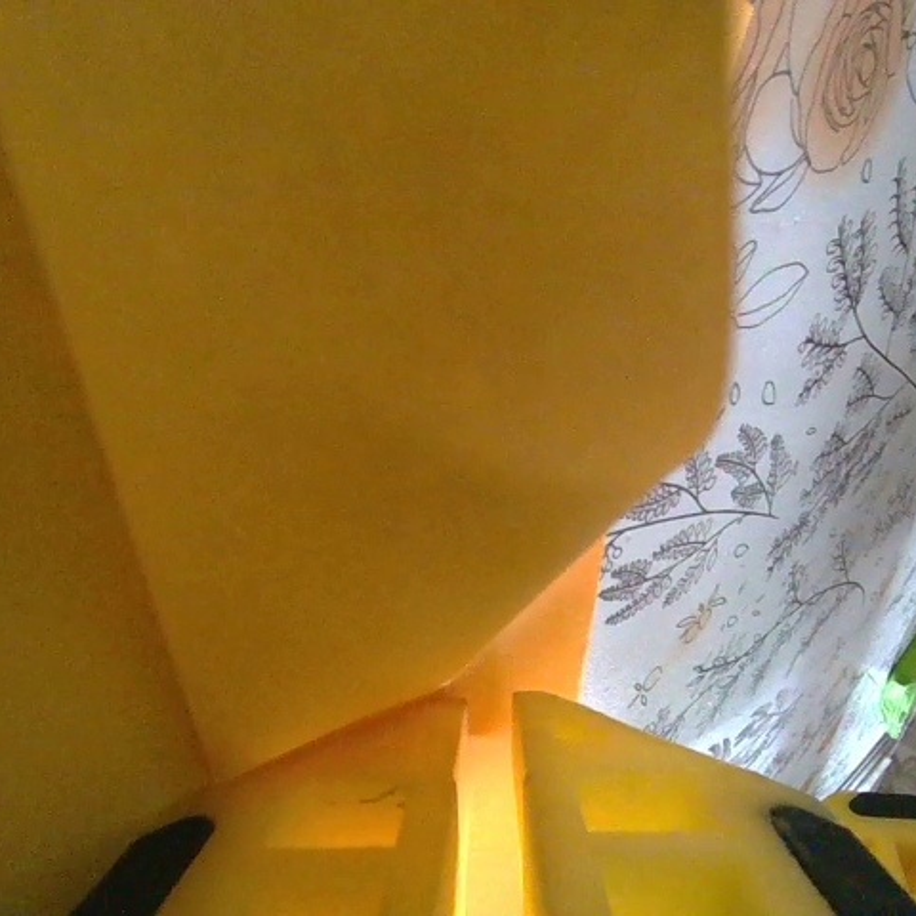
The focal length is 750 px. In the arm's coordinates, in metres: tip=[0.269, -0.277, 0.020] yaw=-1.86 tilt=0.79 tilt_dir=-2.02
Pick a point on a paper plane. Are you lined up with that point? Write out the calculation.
Paper plane: pixel (338, 344)
Spot straight below the gripper: (469, 712)
Gap right in the picture ≈ -0.010 m
Gap up in the picture ≈ 0.054 m
Picture right, in the arm's axes = (cos(yaw), sin(yaw)) = (cos(-1.86), sin(-1.86)) = (-0.285, -0.958)
Picture up, in the arm's axes = (-sin(yaw), cos(yaw)) = (0.958, -0.285)
Move = gap right × picture right + gap up × picture up = -0.010 × (-0.285, -0.958) + 0.054 × (0.958, -0.285) = (0.055, -0.006) m
New position = tip + move = (0.269, -0.277) + (0.055, -0.006) = (0.324, -0.283) m
Length of the move = √(0.055² + (-0.006)²) = 0.055 m
Lined up (within 0.02 m)? 0.055 ≥ 0.02, so no
